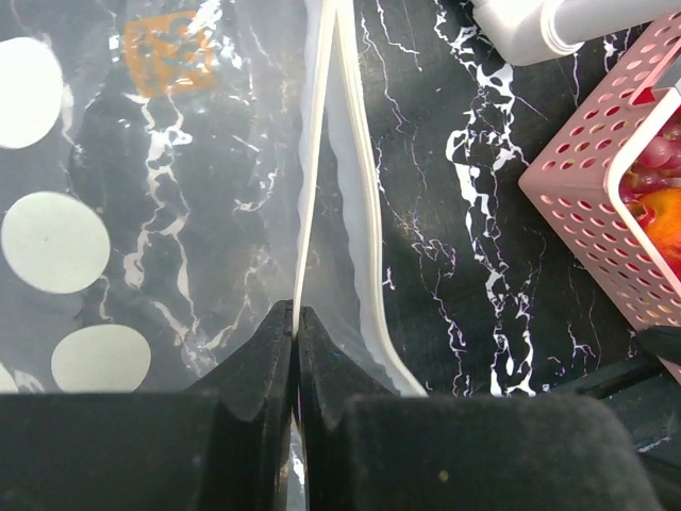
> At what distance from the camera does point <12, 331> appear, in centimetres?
23.5 cm.
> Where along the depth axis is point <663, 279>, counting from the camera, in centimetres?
28.8 cm.
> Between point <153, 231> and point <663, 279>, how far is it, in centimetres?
30.1 cm.
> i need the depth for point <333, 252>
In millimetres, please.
291 mm.
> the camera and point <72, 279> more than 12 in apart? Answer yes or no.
No.
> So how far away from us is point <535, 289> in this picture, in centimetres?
35.2 cm.
